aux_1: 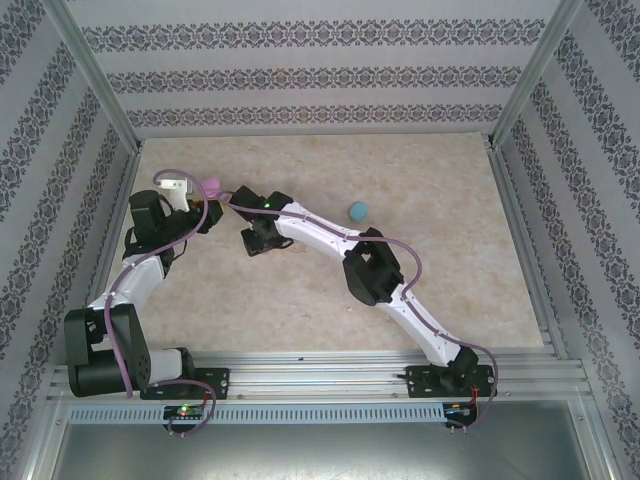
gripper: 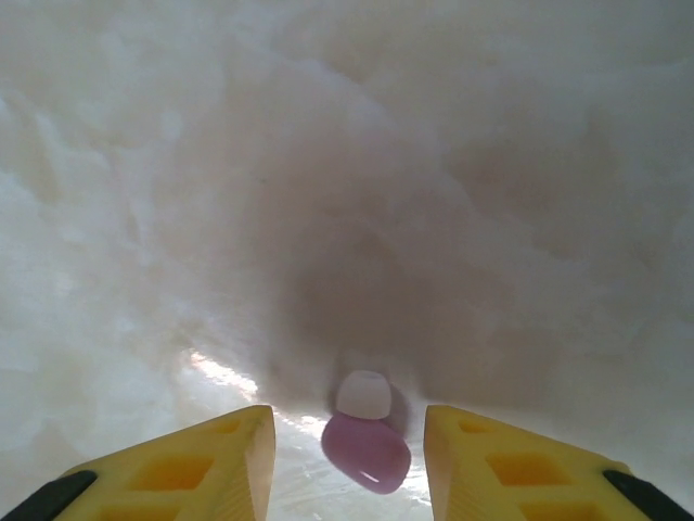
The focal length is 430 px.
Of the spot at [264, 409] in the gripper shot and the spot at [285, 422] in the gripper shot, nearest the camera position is the spot at [264, 409] in the gripper shot.
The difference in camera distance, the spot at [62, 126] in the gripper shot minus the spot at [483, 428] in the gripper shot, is 2.4 centimeters.
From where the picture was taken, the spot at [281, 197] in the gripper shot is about 9.9 centimeters away.
